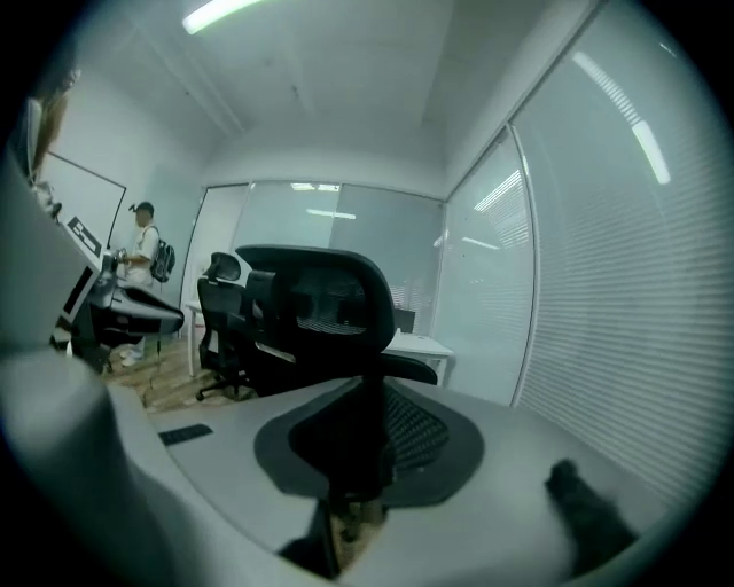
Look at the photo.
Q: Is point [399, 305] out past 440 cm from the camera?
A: no
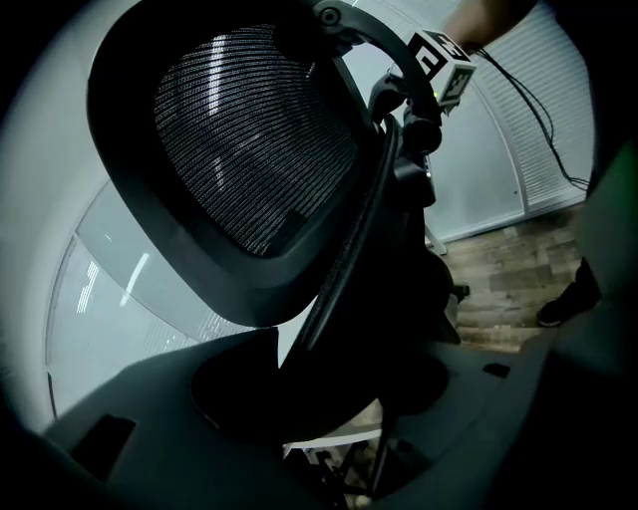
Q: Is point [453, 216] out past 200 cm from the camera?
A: no
